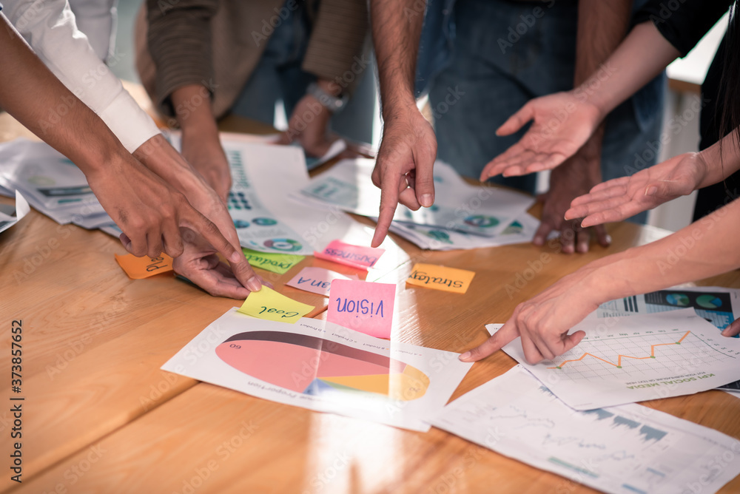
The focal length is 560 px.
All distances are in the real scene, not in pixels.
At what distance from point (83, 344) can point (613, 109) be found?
1.06 meters

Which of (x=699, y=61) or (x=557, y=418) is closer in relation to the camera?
(x=557, y=418)

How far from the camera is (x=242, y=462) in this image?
0.55m

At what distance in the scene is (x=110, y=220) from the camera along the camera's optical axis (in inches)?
40.5

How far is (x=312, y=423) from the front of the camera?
1.99 feet

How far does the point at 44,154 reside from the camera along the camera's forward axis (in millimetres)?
1234

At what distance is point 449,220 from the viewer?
3.76 ft

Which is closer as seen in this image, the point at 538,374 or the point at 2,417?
the point at 2,417

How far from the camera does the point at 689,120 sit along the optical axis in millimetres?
2074

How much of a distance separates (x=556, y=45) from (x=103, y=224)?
41.8 inches

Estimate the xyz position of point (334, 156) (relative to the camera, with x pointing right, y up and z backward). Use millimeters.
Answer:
(-91, 230, -1420)

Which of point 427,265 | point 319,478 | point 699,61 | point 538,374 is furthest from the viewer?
point 699,61

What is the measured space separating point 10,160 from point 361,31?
878 mm

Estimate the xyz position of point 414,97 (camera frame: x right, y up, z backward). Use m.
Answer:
(0.09, 0.29, -1.08)

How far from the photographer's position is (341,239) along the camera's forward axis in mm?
1042

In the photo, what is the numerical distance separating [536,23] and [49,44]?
1.01 metres

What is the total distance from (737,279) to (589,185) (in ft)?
1.03

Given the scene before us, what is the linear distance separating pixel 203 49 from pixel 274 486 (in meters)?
1.12

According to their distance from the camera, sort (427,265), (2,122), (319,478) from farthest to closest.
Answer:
(2,122) > (427,265) > (319,478)

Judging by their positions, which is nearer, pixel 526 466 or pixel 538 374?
pixel 526 466

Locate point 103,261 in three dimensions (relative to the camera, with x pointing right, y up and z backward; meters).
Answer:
(-0.44, -0.02, -0.92)

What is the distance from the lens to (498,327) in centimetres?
81

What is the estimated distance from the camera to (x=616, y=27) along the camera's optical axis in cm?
112
